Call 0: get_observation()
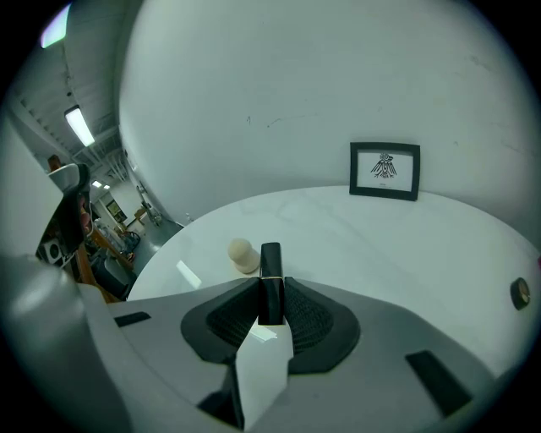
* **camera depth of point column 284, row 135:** 30.0 centimeters
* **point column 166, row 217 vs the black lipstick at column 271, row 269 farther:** point column 166, row 217
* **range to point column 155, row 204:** 249.6 centimeters
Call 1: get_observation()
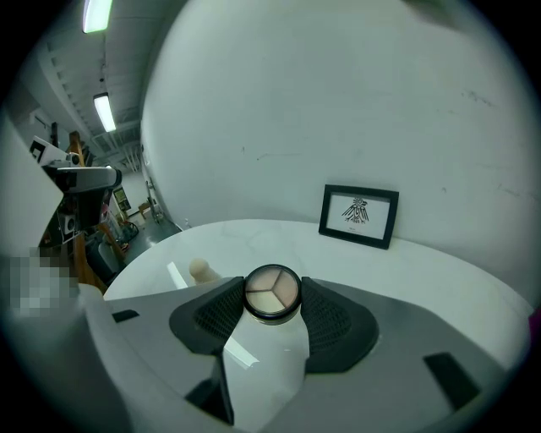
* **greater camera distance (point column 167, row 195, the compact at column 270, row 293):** point column 167, row 195
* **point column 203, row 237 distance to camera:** 36.1 centimeters
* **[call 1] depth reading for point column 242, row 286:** 9.6 centimeters
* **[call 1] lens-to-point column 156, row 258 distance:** 29.3 centimeters
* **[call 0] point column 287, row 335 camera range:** 11.0 centimeters
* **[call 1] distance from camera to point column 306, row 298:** 8.5 centimeters
